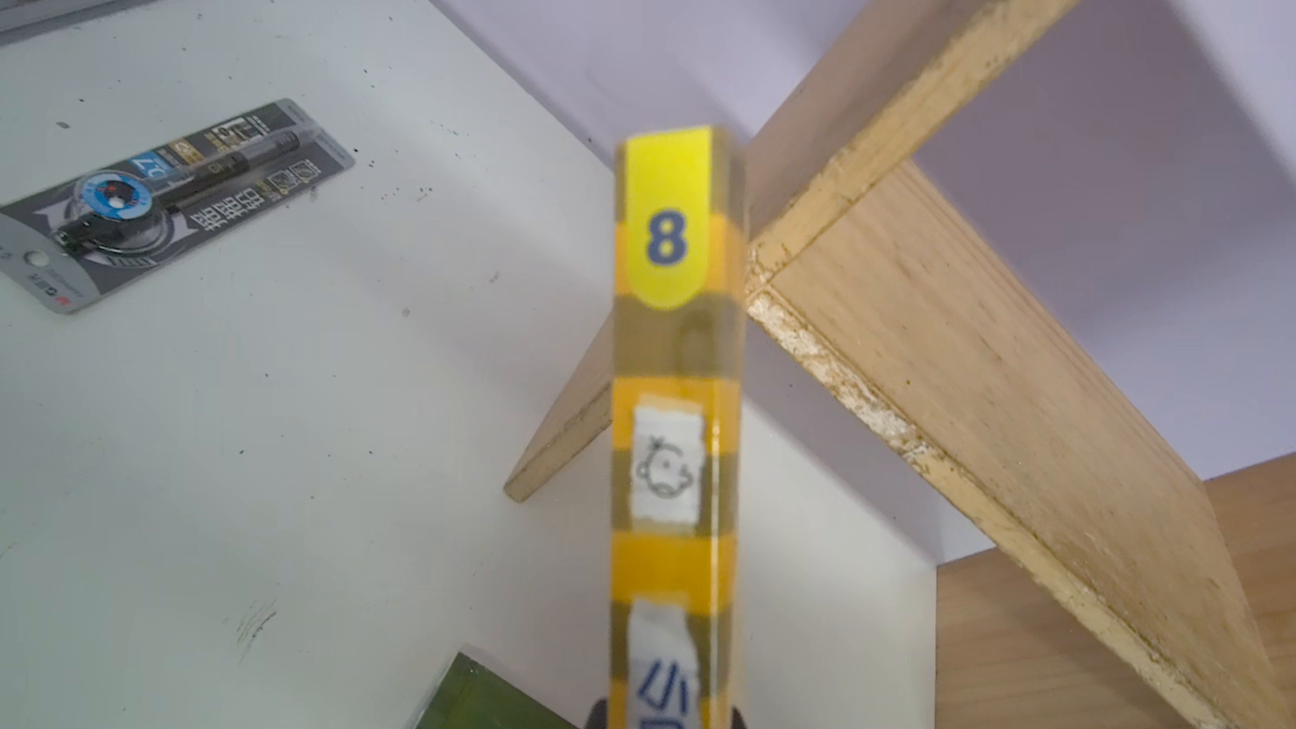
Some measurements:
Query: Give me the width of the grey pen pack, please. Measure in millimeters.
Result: Around 59 mm.
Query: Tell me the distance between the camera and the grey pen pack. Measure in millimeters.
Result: Around 283 mm.
